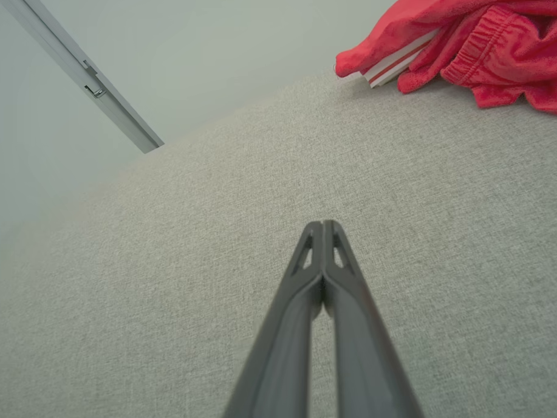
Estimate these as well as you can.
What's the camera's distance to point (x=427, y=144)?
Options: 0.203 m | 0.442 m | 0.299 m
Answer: 0.203 m
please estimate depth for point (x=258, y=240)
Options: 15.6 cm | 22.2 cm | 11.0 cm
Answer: 22.2 cm
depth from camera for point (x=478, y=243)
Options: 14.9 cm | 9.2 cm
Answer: 14.9 cm
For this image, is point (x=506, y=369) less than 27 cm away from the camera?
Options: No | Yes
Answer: Yes
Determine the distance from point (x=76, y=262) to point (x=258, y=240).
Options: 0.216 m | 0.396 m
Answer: 0.216 m
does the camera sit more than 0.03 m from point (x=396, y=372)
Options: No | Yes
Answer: Yes
